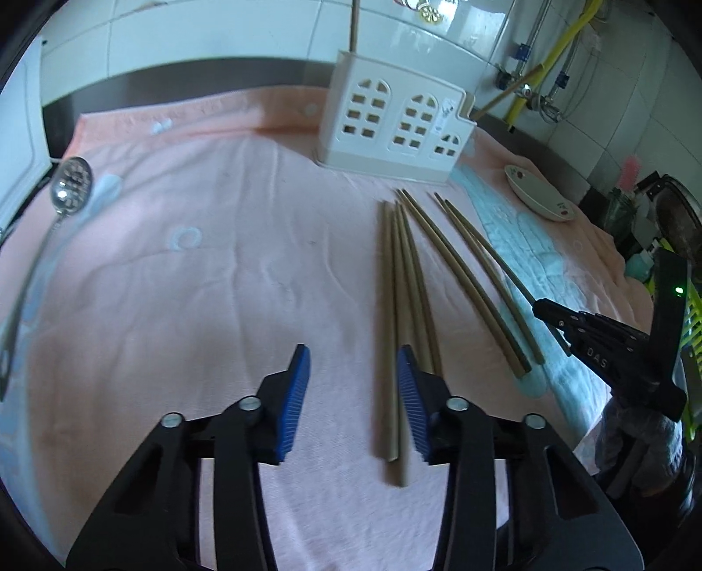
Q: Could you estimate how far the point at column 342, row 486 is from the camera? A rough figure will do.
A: roughly 0.11m
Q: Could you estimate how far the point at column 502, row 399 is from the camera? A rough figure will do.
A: roughly 0.16m
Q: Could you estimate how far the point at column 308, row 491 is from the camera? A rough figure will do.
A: roughly 0.10m
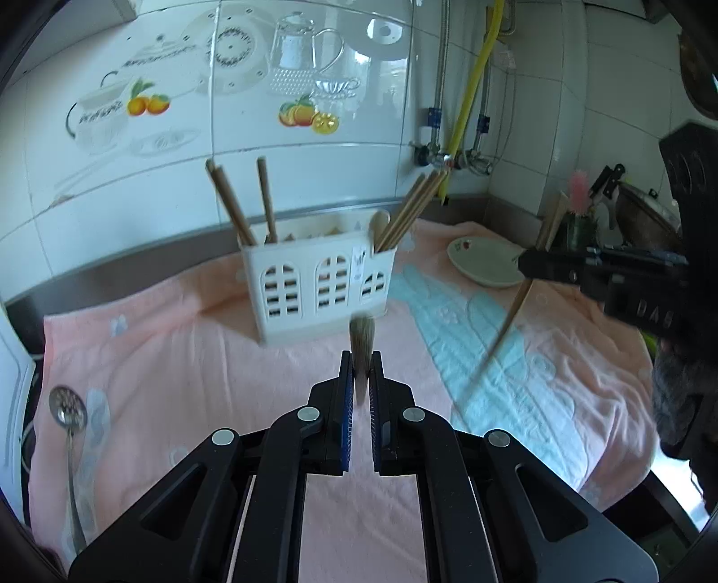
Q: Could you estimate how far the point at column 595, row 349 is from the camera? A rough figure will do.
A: roughly 0.35m
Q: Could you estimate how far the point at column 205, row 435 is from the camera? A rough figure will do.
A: roughly 0.22m
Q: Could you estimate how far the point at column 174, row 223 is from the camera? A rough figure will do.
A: roughly 0.33m
